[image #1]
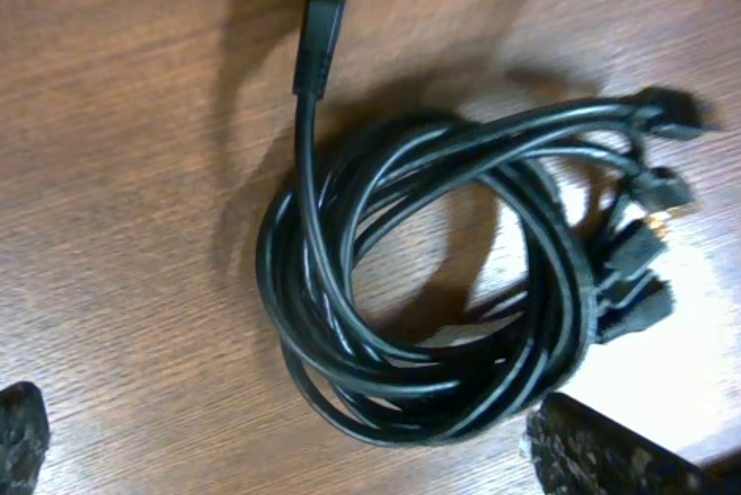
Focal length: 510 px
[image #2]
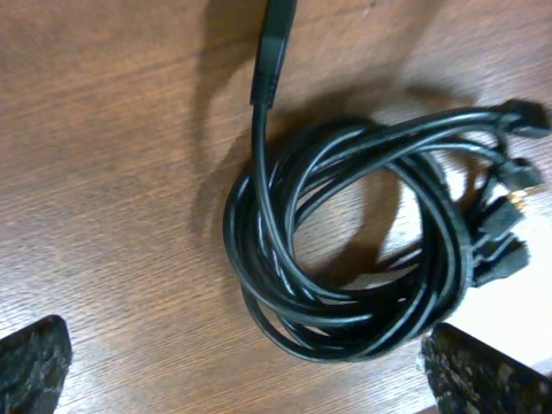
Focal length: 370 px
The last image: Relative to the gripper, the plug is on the right.
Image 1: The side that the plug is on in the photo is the right.
